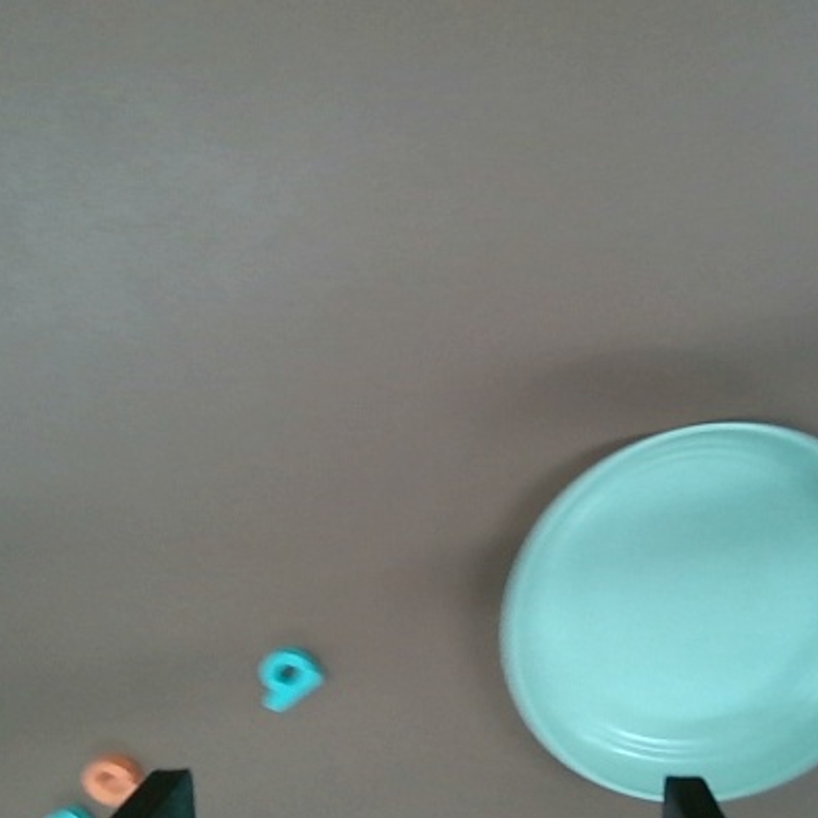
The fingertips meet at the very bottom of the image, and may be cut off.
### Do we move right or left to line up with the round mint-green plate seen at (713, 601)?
right

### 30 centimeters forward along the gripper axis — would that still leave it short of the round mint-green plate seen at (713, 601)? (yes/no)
no

